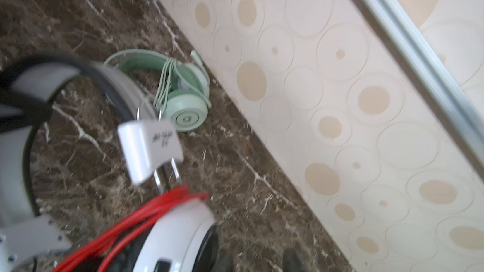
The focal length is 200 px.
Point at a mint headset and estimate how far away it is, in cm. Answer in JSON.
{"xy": [181, 103], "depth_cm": 41.5}
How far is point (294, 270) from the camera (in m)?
0.077
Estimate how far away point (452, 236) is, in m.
0.430
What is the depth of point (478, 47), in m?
0.293
